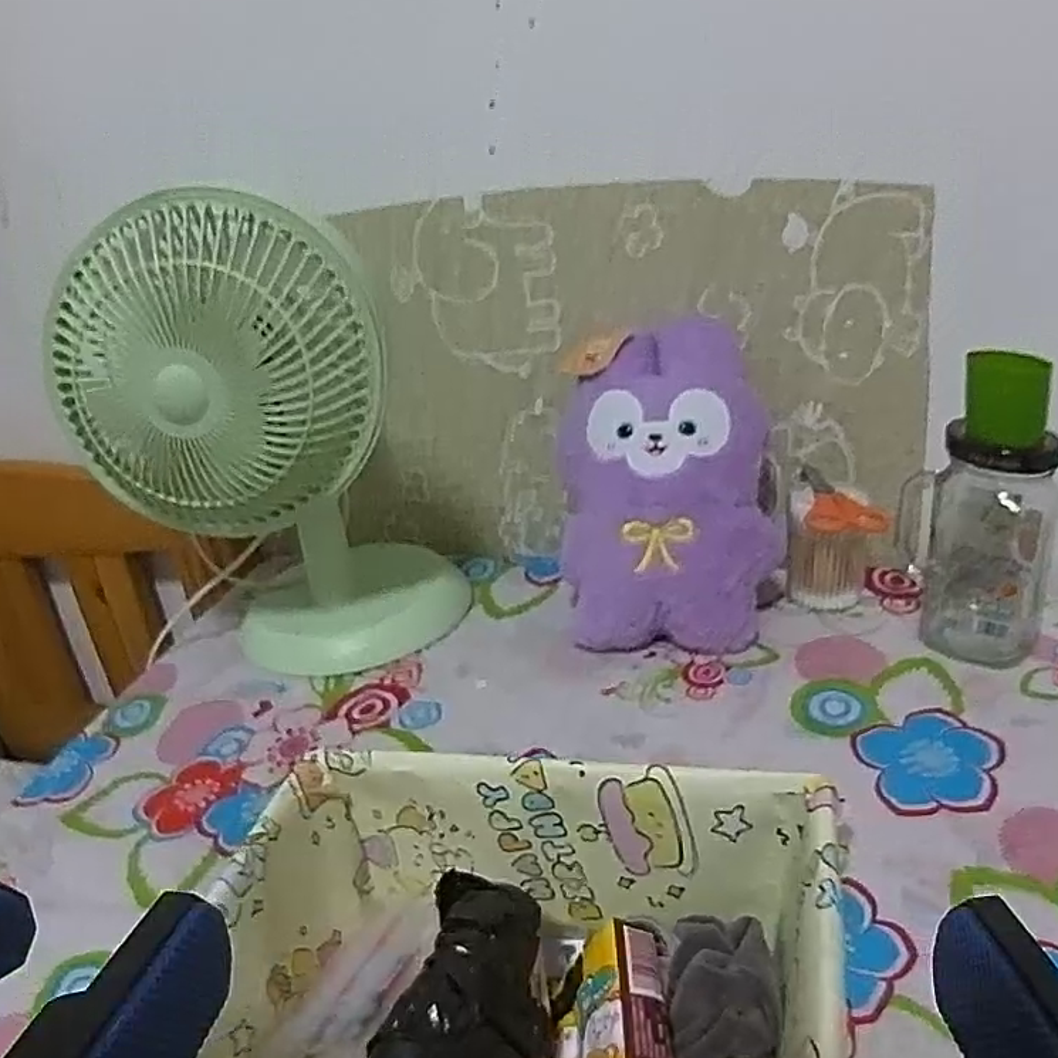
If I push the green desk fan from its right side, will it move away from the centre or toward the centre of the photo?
away from the centre
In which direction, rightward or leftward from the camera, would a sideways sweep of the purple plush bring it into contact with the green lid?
rightward
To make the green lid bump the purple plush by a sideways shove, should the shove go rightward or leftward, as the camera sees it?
leftward
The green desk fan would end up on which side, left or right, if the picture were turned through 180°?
right
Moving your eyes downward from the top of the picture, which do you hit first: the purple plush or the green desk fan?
the green desk fan
